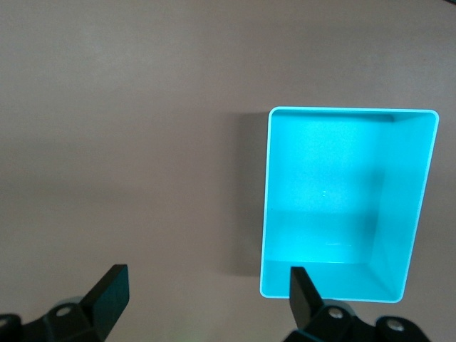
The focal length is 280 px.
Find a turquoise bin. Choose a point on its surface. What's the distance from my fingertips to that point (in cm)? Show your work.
Where the fingertips would meet: at (211, 272), depth: about 16.4 cm
Turquoise bin: at (347, 169), depth: about 50.7 cm
Ahead = object depth - fingertip depth = 50.7 - 16.4 = 34.3 cm
Right of the fingertips: about 22.8 cm
Down from the fingertips: about -6.5 cm
Straight-line distance = sqrt(ahead^2 + right^2 + down^2) = sqrt(34.3^2 + 22.8^2 + (-6.5)^2) = 41.7 cm
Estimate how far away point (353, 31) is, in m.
0.461
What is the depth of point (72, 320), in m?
0.101
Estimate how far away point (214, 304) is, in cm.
59.9
